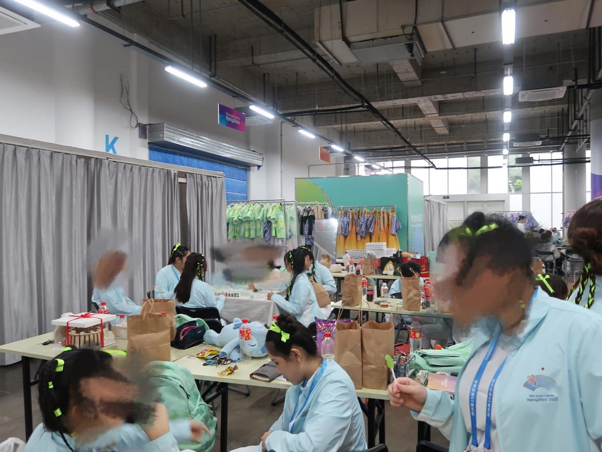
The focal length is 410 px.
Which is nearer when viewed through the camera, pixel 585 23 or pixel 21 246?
pixel 21 246

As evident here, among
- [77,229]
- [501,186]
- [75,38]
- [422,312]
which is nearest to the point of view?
[422,312]

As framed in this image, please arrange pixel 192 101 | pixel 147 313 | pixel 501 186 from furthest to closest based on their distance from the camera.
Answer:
pixel 501 186 → pixel 192 101 → pixel 147 313

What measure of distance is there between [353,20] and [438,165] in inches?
573

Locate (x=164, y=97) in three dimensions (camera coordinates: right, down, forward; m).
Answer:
(-2.85, -2.68, 8.68)

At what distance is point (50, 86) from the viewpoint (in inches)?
245

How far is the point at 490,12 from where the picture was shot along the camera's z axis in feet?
17.6

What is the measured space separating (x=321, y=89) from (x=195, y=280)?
28.8 ft

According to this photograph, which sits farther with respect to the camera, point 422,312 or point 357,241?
point 357,241

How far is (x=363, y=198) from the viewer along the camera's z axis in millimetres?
9811

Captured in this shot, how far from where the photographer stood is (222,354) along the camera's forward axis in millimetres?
2916

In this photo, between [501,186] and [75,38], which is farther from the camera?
[501,186]

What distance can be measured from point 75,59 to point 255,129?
245 inches

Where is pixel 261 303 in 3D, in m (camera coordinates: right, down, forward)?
(-0.43, 0.85, 4.58)

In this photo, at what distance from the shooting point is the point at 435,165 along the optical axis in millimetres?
19211

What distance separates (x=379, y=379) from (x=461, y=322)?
1.58 m

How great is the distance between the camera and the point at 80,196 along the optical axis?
209 inches

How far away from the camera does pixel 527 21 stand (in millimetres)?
5688

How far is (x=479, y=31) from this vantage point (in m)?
5.92

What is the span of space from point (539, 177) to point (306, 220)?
45.0 feet

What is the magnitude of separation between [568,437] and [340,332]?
1.52 meters

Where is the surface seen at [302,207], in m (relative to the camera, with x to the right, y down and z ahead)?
(0.03, -0.41, 9.04)

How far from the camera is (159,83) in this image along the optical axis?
337 inches
